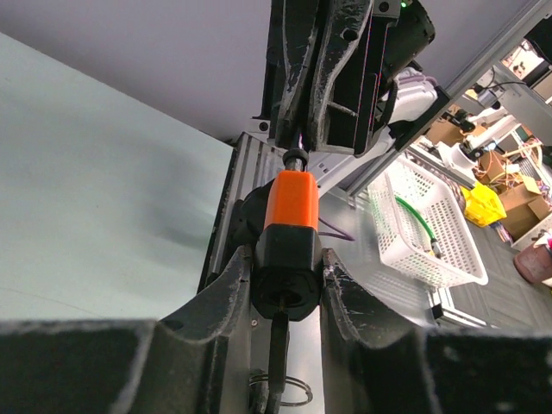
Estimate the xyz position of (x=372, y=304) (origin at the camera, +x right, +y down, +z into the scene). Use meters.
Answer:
(0.021, 0.022, 0.080)

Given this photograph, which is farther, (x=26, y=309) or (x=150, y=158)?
(x=150, y=158)

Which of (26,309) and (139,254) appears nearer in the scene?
(26,309)

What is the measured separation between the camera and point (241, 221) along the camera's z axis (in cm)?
64.0

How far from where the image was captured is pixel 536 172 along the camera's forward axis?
3811 mm

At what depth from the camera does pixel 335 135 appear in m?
0.215

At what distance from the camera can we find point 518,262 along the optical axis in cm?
326.6

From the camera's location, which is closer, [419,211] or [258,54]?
[258,54]

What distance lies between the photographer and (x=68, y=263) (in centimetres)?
47.7

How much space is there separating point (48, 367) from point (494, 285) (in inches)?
131.83

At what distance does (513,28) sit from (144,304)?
740 mm

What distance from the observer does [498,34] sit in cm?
64.1

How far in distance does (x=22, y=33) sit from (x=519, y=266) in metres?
3.794

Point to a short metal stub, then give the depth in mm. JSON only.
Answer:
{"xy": [297, 158], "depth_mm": 157}

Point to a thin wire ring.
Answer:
(310,393)

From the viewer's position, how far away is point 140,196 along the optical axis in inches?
23.45

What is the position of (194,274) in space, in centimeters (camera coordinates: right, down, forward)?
(-12.1, 10.1, 56.0)

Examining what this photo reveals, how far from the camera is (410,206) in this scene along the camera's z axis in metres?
0.995

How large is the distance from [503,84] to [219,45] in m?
0.684
